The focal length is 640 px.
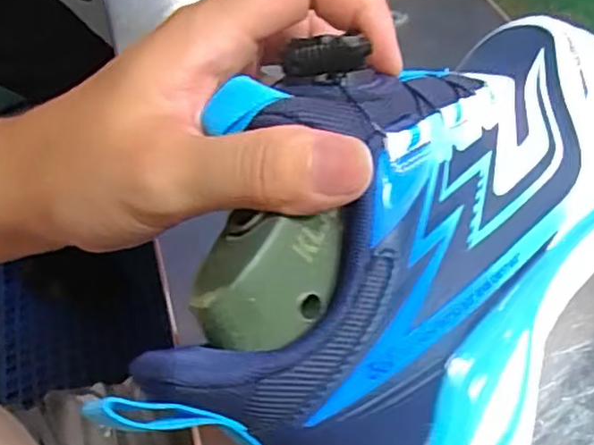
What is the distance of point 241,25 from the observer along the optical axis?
0.192m

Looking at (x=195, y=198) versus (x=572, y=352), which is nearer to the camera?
(x=195, y=198)

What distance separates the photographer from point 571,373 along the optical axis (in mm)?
243

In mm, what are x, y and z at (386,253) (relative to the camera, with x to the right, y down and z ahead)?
(24, 9, 173)

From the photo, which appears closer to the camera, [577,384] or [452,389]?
[452,389]

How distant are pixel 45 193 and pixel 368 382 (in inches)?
4.12

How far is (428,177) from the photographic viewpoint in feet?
0.608

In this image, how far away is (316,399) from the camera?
162 mm

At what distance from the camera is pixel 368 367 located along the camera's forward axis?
16.6 centimetres

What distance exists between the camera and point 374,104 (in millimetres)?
184

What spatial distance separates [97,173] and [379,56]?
9.2 centimetres

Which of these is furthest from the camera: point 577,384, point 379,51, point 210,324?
point 577,384

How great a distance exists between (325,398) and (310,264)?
3.6 cm

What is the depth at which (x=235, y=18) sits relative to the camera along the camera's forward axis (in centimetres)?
19.2

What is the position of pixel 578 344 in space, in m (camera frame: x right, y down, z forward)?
(0.112, 0.049, 0.250)

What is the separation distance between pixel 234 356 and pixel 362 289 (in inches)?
1.52

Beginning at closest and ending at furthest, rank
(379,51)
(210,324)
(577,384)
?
(210,324) < (379,51) < (577,384)

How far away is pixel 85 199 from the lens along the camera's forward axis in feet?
0.581

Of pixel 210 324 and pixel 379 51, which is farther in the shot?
pixel 379 51

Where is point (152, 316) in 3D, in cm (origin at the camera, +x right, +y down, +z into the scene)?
(-27.4, 18.1, 120.2)

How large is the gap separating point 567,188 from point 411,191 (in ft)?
0.221

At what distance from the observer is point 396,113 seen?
18.8 cm

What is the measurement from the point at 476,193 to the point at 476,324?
0.042 metres
